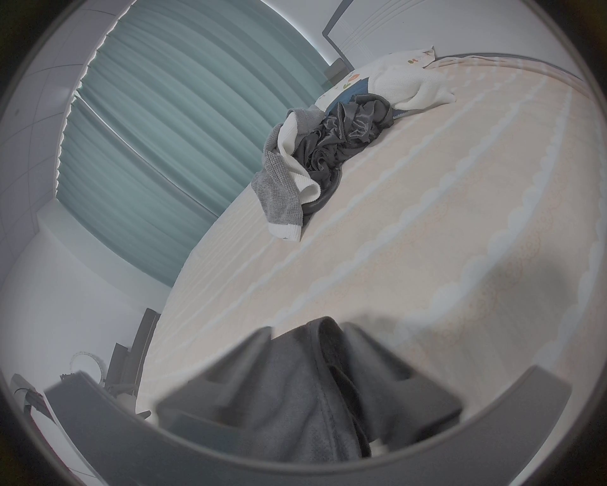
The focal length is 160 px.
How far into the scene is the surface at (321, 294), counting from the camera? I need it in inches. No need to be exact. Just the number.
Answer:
6
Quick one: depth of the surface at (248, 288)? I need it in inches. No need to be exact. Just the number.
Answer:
10
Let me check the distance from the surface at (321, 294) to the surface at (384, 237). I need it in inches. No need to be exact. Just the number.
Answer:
3
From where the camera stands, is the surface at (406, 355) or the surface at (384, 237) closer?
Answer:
surface at (406, 355)
